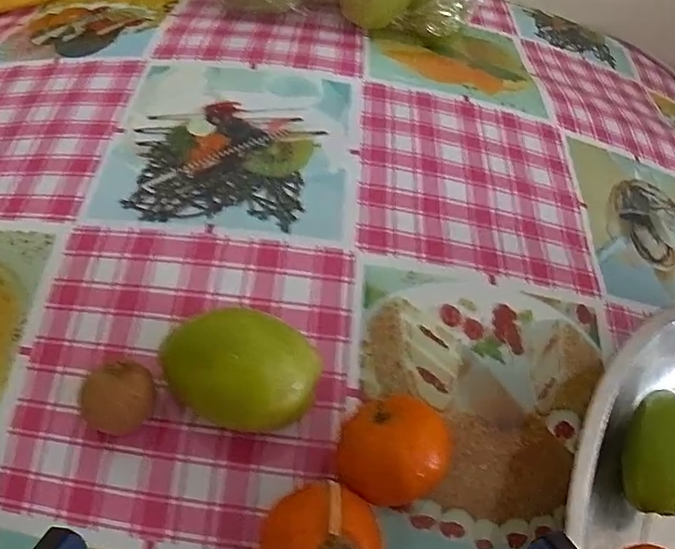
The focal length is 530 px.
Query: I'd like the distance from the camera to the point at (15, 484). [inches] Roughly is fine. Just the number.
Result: 6
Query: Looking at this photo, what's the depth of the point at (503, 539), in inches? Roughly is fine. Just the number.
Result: 6
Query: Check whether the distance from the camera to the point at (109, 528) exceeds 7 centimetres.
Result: yes
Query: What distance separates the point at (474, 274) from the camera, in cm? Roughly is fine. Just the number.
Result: 23
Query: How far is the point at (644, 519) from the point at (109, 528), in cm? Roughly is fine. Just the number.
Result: 21
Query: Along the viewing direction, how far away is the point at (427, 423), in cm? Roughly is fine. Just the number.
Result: 15
